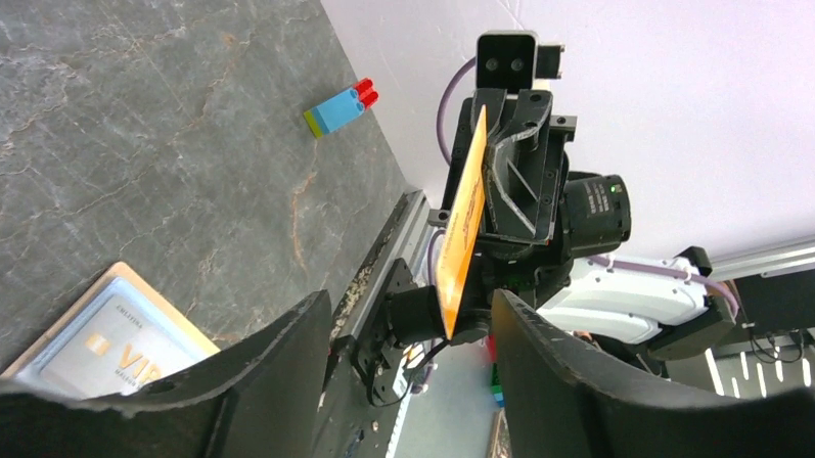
Q: What's the distance from the claw tips to the toy brick?
1) 8 inches
2) 4 inches
3) 16 inches
A: 3
